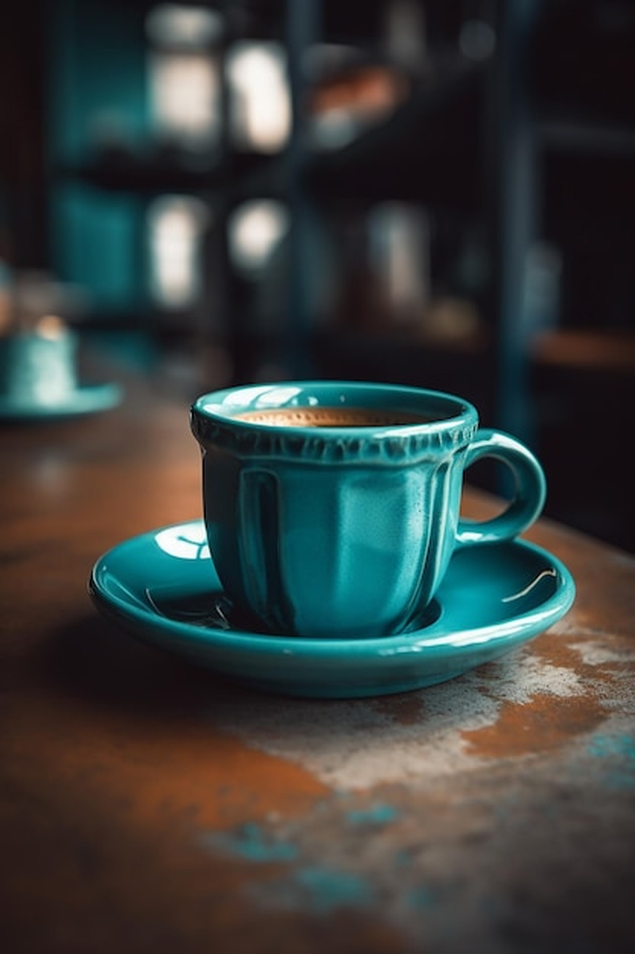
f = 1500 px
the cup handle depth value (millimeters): 496
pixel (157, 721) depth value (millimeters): 413
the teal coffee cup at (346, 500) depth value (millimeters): 438
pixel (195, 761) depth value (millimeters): 392
